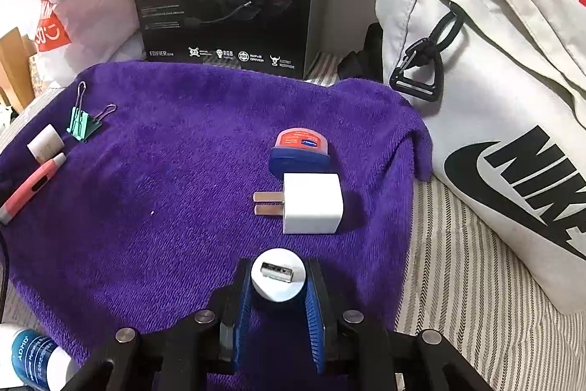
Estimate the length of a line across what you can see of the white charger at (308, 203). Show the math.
Physical size ≈ 4.4 cm
Edge pixels: (256, 203), (343, 203)
Size in pixels = 343 - 256 = 87 px
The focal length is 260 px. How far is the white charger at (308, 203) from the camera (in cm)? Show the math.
Depth = focal length × physical size / size in pixels = 260 × 4.4 / 87 = 13.1 cm
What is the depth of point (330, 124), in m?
0.171
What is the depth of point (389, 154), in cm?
14.2
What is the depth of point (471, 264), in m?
0.134
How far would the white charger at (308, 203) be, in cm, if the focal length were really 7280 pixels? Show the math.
Depth = focal length × physical size / size in pixels = 7280 × 4.4 / 87 = 368.2 cm
